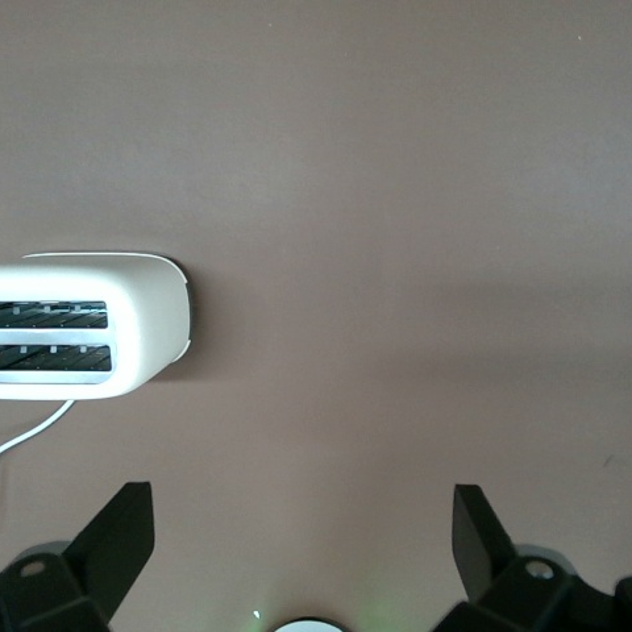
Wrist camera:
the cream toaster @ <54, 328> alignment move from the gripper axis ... 0.27 m left; 0.03 m up.
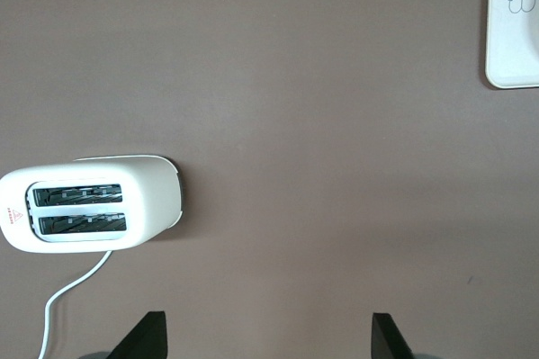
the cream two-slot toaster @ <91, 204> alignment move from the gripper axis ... 0.28 m left; 0.03 m up.
